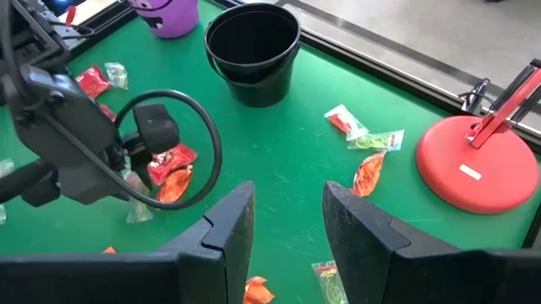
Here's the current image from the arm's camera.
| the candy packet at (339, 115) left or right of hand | right |
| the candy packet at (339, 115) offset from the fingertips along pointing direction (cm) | 35.5 |
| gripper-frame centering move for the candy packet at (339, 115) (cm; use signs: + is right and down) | 10.5, 5.0 |
